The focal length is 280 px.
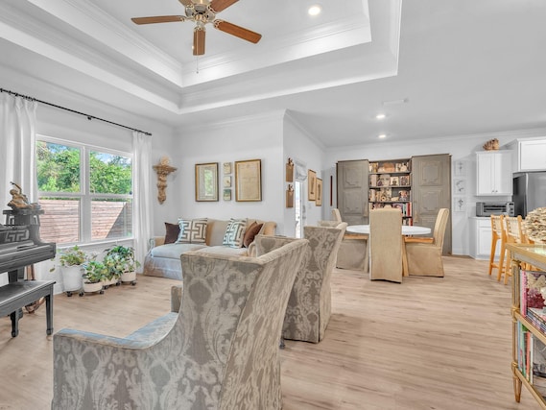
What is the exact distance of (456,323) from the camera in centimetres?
274

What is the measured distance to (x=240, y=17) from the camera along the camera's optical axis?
306cm

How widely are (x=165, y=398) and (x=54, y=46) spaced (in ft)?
11.5

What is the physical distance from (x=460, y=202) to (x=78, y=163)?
24.3 ft

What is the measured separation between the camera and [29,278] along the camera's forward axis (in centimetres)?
296

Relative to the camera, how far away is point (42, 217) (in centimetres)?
345

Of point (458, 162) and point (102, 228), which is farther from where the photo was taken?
point (458, 162)

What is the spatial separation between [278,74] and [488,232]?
521 cm

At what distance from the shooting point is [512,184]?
5.95m

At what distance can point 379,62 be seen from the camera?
3.47 m

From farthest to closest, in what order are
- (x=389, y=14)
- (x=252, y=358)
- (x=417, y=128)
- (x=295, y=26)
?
(x=417, y=128)
(x=295, y=26)
(x=389, y=14)
(x=252, y=358)

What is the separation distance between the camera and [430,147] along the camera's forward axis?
6701 mm

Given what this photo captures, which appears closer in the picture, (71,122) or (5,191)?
(5,191)

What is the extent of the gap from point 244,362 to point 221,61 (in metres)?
3.86

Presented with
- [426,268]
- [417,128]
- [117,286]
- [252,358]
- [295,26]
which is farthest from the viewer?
[417,128]

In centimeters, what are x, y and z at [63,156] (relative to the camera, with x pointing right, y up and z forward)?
(-282, 65, 369)

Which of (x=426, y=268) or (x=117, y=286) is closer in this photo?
(x=117, y=286)

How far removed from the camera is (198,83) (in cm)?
407

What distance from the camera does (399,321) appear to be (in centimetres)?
277

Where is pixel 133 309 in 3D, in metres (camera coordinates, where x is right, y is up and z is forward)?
(-1.51, -1.13, 3.00)

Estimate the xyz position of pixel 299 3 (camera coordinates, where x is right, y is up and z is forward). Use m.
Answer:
(0.27, 2.04, 2.88)

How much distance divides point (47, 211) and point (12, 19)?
2.10 m

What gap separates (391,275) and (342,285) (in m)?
0.77
